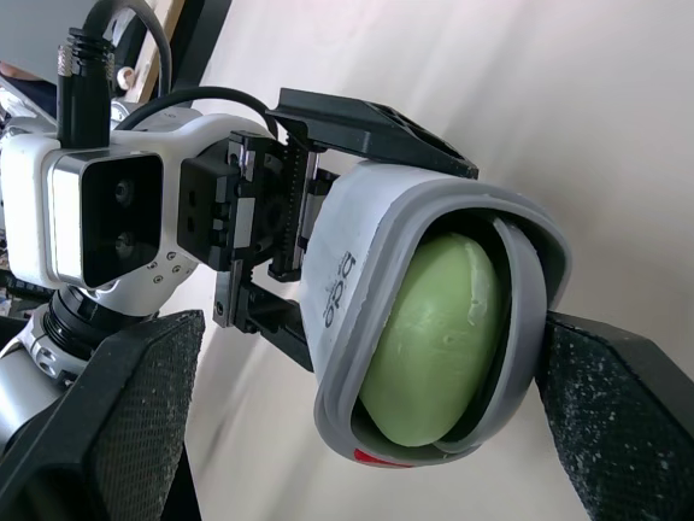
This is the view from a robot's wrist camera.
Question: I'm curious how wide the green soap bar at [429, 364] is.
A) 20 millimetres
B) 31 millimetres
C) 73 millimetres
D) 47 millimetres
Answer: A)

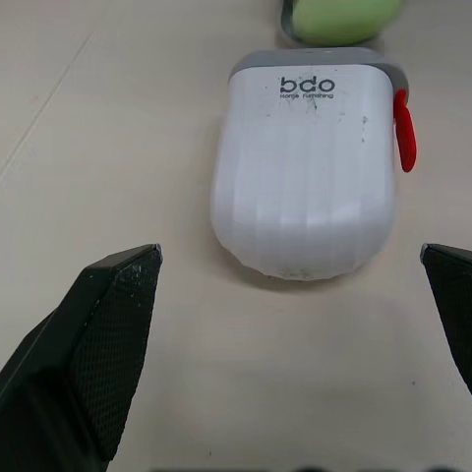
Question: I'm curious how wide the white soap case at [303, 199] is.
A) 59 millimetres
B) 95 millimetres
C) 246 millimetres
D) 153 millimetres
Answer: A)

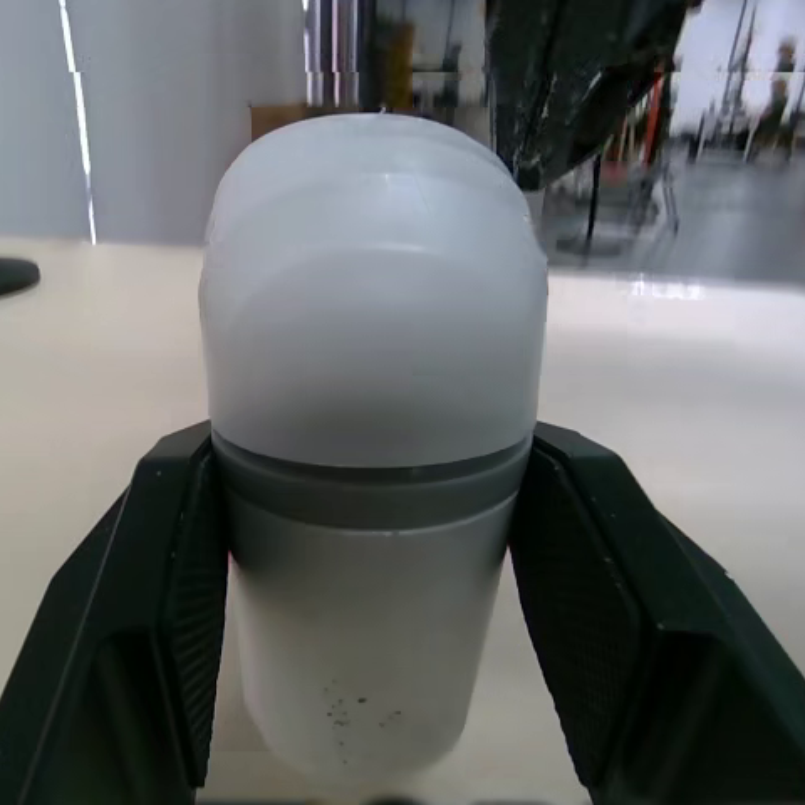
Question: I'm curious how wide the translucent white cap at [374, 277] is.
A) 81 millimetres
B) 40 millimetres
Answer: B)

